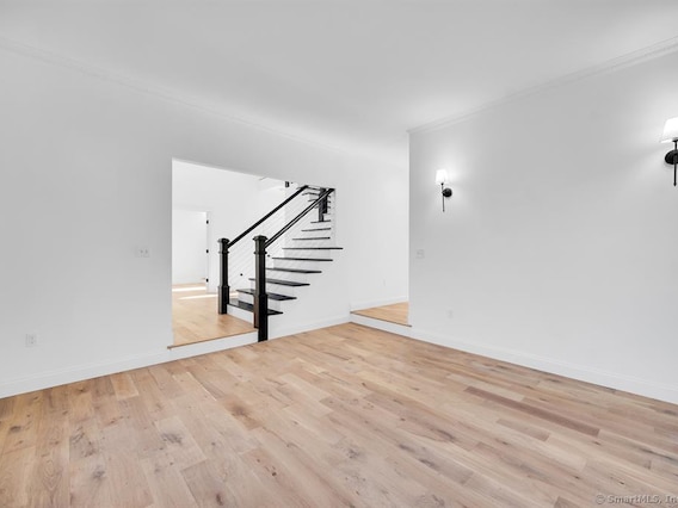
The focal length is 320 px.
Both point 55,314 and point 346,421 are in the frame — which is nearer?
point 346,421

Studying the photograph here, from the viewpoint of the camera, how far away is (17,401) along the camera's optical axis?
2.42m

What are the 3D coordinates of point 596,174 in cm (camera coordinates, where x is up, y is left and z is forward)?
(69, -224, 276)

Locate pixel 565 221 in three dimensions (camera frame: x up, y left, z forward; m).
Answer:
(0.30, -2.10, 2.94)

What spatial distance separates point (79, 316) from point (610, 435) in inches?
162

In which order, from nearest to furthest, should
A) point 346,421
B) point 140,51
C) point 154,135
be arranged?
point 346,421 → point 140,51 → point 154,135

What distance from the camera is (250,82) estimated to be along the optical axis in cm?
304

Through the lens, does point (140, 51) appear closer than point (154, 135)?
Yes

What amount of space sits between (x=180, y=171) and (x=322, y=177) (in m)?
3.96

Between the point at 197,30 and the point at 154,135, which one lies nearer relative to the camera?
the point at 197,30

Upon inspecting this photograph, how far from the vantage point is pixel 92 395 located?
254 cm

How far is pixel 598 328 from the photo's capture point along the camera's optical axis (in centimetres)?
276

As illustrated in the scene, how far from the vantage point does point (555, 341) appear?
3003mm

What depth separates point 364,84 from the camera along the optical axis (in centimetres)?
306

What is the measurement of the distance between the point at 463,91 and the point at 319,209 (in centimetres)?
326

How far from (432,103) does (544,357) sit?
2.83m

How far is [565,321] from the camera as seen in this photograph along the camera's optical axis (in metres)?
2.94

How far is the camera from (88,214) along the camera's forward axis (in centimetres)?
283

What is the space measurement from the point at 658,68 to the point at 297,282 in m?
4.30

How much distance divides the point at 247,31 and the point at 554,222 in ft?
10.2

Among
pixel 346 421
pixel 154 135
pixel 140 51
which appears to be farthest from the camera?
pixel 154 135

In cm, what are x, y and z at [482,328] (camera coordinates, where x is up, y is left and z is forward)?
(-83, -160, 352)

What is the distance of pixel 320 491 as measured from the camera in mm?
1548
